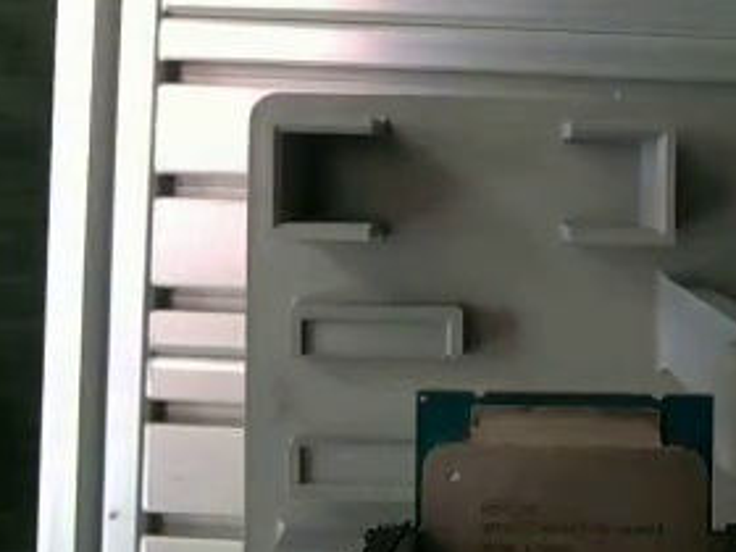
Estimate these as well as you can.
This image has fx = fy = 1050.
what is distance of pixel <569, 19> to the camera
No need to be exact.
It's roughly 35 centimeters from the lens.

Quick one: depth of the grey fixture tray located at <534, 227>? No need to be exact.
Somewhere near 36 centimeters.

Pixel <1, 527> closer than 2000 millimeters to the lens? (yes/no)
yes

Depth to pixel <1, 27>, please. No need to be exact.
That's 123 centimeters.

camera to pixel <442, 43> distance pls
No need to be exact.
36 centimeters, roughly.

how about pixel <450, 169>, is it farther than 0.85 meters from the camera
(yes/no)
no

